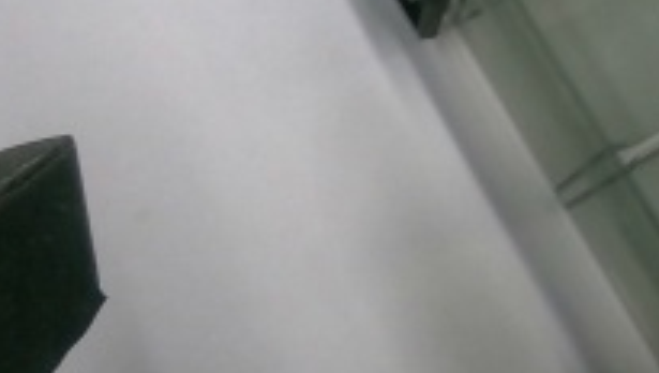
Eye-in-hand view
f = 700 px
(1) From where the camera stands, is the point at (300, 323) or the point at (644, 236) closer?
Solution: It looks like the point at (644, 236) is nearer.
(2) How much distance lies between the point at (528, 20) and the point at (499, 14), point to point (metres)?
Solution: I get 0.007 meters.
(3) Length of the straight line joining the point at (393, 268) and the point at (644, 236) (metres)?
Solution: It comes to 0.057 meters.
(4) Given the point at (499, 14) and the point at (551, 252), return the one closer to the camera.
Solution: I'd say the point at (499, 14).
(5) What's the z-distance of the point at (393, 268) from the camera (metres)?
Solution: It's roughly 0.152 meters from the lens.
